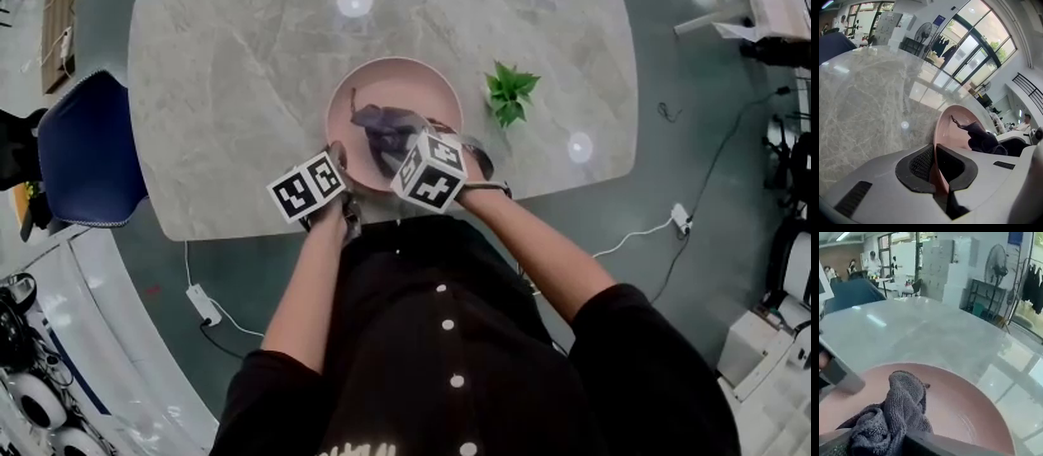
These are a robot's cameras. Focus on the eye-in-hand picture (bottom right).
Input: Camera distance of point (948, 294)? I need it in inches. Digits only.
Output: 127.8
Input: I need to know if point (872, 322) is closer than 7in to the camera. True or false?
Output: False
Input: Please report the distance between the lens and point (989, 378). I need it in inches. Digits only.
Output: 11.0
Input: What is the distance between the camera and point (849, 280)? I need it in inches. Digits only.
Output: 26.9
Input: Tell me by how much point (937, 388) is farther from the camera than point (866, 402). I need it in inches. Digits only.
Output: 1.9
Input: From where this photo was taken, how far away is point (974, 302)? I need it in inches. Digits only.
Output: 128.2
